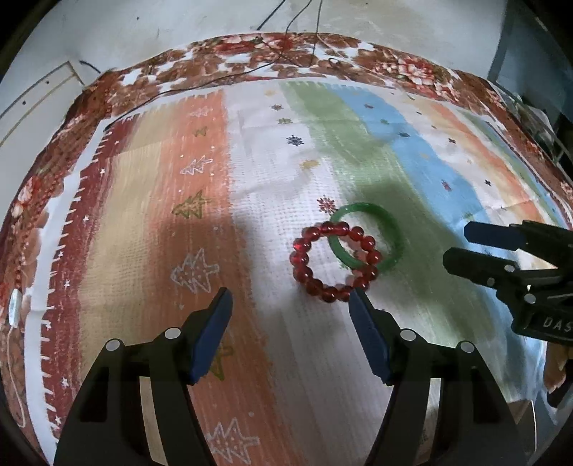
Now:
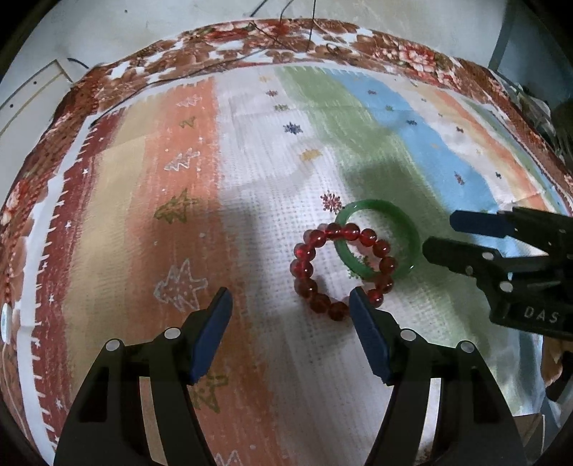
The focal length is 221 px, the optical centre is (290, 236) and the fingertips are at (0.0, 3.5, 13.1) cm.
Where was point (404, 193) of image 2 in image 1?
[392, 198]
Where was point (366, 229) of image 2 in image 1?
[355, 227]
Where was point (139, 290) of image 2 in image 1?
[156, 274]
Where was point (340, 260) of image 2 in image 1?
[332, 253]
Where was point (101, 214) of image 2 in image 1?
[119, 210]
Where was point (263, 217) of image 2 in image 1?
[267, 215]
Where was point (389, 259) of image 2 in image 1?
[374, 252]
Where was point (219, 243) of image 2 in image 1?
[230, 235]
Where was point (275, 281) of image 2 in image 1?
[276, 268]
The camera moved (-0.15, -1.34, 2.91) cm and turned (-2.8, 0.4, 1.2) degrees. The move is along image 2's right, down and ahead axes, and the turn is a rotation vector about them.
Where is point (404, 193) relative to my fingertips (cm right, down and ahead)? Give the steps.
Match in image 1: (392, 198)
Lens distortion: too large to triangulate
Estimated depth ≈ 19.9 cm
Right of the camera ≈ 11.6 cm
Down from the camera ≈ -4.4 cm
From the fingertips = (right, down, depth) - fingertips = (11.6, -4.4, 19.9) - (0.0, 3.5, 13.1) = (11.6, -7.9, 6.8) cm
Between the fingers? no
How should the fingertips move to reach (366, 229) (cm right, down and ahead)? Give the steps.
Match in image 1: (355, 227)
Lens distortion: small
Corrected for the turn = (355, 227) rotated by (2.8, -0.4, -1.2) degrees = (353, 215)
Parallax in y = 215 - 229 = -14 px
Pixels from centre = 215 - 236 = -21 px
Depth = (focal length · move down - pixels from centre · move ahead) / parallax = (221 · (-1.34) - (-21) · 2.91) / (-14) = (-296.14 - (-61.11)) / (-14) = -235.03 / (-14) = 16.8 cm
Right of the camera ≈ 6.1 cm
Down from the camera ≈ -0.6 cm
From the fingertips = (right, down, depth) - fingertips = (6.1, -0.6, 16.8) - (0.0, 3.5, 13.1) = (6.1, -4.1, 3.7) cm
Between the fingers? no
